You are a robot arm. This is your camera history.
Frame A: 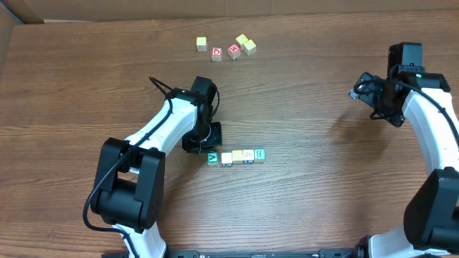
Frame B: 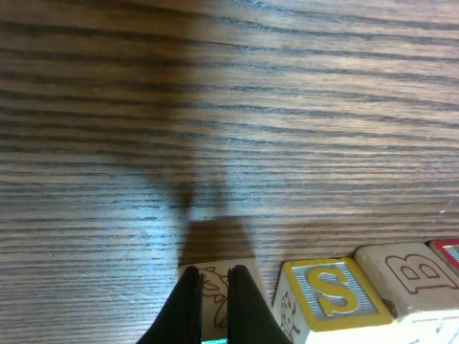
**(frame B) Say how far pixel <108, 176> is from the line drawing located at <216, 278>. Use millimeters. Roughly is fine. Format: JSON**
{"answer_mm": 50}

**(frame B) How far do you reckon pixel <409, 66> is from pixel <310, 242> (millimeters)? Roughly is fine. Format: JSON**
{"answer_mm": 67}

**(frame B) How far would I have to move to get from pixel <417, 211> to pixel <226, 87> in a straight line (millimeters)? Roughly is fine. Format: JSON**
{"answer_mm": 89}

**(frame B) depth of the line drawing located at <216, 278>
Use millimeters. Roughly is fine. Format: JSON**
{"answer_mm": 107}

